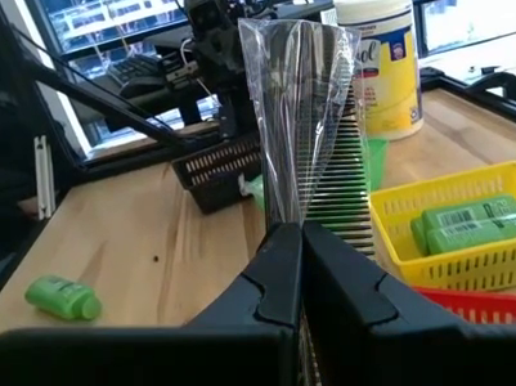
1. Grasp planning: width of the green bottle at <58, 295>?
Probably around 3.6 cm.
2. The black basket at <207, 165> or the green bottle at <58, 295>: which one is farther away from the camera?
The farther one is the black basket.
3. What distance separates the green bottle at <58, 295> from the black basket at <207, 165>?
The distance is about 29.1 cm.
